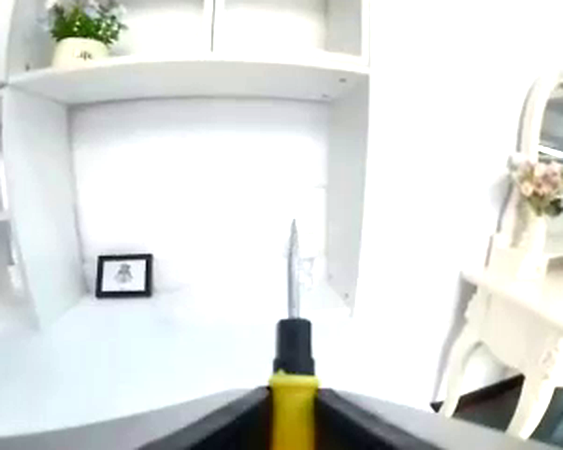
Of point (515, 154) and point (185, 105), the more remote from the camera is point (515, 154).
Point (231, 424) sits seven centimetres from the camera.
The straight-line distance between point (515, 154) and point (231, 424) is one hundred twenty-one centimetres.
